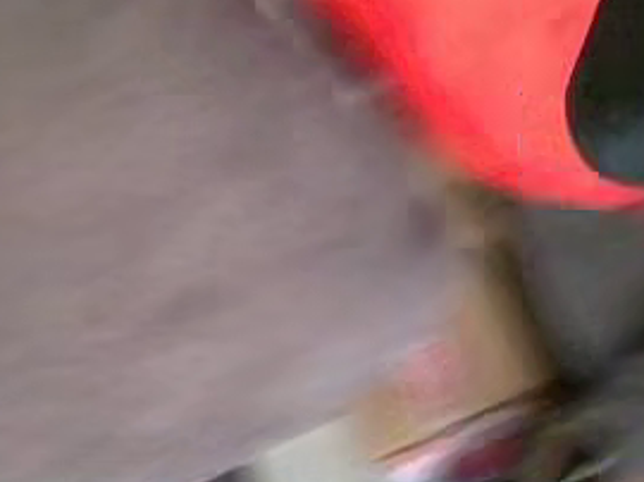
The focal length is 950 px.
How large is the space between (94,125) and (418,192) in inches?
5.60

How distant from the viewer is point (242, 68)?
27.9 centimetres

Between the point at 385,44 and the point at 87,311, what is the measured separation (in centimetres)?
12.4

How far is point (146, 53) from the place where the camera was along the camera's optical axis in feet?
0.86

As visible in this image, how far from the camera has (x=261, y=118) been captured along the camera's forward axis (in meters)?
0.29

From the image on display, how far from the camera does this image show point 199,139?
10.78 inches

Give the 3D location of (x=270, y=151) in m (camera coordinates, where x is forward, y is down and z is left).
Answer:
(0.291, -0.028, 0.016)

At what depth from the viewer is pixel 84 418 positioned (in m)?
0.33

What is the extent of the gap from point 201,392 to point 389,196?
97mm

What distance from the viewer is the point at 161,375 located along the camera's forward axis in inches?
12.48

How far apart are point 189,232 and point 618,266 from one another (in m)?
0.69

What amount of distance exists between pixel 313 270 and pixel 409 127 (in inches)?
2.81

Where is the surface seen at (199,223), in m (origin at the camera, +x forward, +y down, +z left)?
(0.284, -0.005, 0.038)

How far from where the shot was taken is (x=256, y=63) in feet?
0.93

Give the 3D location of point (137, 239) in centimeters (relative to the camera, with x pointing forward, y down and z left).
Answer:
(27.9, 0.0, 5.6)

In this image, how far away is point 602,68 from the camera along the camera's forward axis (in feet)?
0.32

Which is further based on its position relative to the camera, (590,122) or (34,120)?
(34,120)

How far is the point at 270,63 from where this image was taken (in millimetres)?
288

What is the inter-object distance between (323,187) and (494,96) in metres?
0.07

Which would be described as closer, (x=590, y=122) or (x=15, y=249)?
(x=590, y=122)

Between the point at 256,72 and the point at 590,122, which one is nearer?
the point at 590,122
